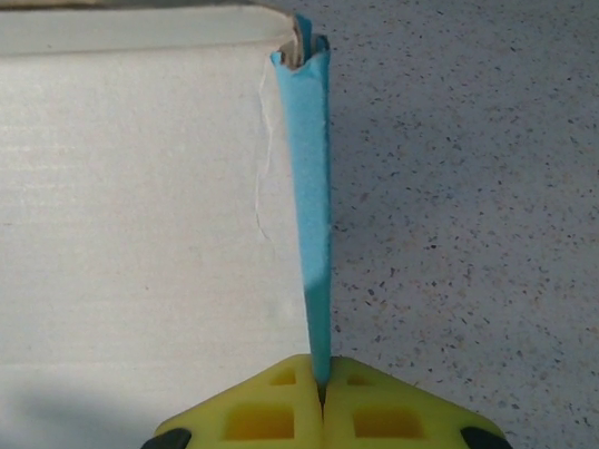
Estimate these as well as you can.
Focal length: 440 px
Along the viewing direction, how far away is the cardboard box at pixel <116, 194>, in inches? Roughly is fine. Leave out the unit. 4
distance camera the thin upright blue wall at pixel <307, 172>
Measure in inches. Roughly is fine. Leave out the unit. 3
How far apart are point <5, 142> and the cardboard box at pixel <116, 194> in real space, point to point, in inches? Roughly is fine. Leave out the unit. 1
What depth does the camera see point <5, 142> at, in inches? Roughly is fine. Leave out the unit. 4
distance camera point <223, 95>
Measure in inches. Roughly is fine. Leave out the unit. 4
